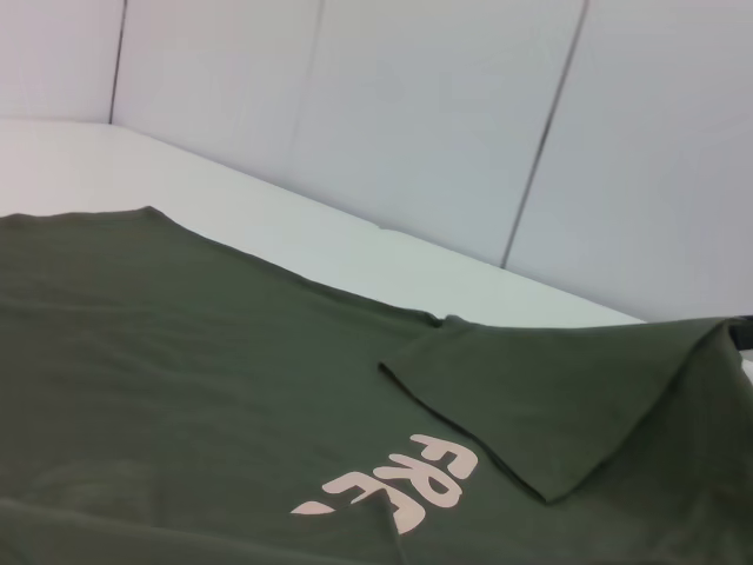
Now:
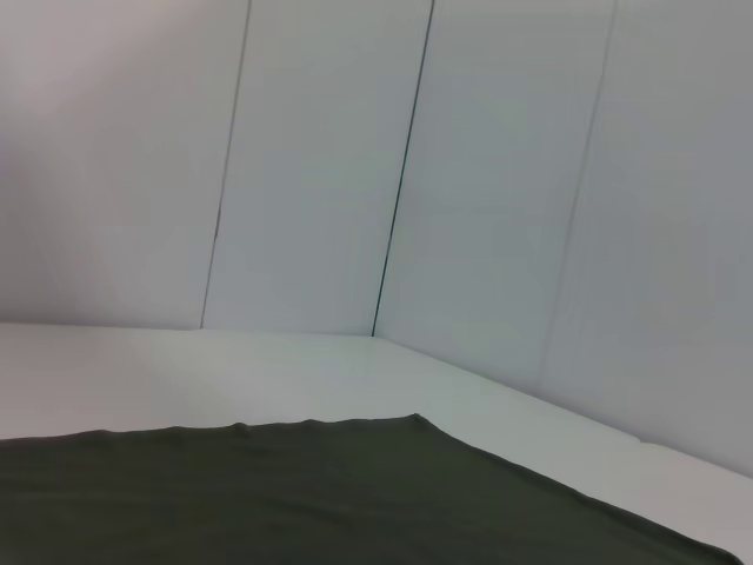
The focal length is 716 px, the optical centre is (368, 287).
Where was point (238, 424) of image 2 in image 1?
out of view
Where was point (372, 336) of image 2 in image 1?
[109, 123]
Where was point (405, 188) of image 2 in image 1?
out of view
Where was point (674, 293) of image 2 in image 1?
[413, 85]
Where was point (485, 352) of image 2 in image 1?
[232, 142]
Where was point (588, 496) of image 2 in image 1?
[316, 281]
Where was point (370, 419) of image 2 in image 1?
[93, 212]
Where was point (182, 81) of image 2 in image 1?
out of view
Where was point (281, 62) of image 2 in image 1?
out of view
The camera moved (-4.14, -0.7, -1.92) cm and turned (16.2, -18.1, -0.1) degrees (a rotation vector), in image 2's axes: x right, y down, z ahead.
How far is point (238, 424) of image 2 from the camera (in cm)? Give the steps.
Match in image 1: out of view, so can't triangulate
Depth ≈ 73.4 cm
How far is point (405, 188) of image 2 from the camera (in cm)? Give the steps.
Match in image 1: out of view, so can't triangulate
Depth ≈ 141.3 cm
